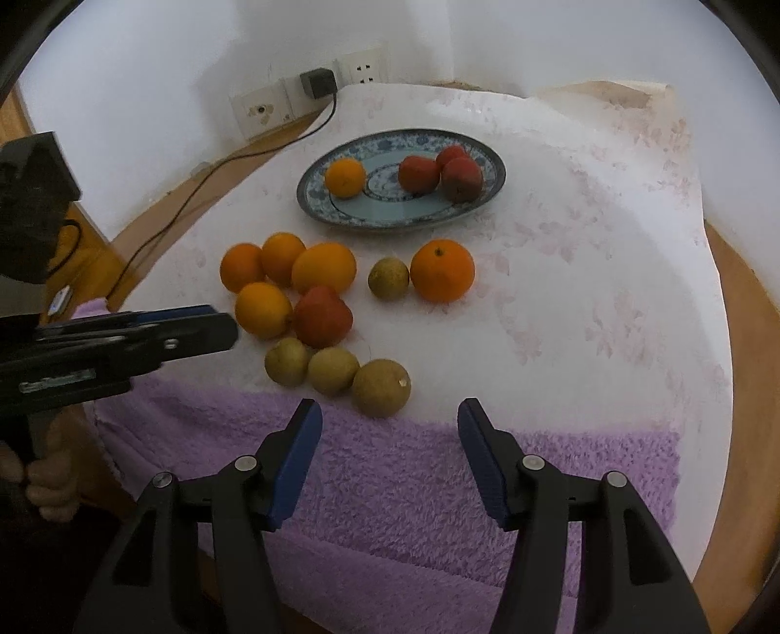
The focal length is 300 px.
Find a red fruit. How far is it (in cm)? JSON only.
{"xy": [321, 313], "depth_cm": 14.7}
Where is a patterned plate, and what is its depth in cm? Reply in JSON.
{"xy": [383, 206], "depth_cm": 22.0}
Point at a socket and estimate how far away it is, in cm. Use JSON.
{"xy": [263, 108], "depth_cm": 36.0}
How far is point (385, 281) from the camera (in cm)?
16.1
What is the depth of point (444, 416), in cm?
13.5
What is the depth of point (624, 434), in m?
0.11
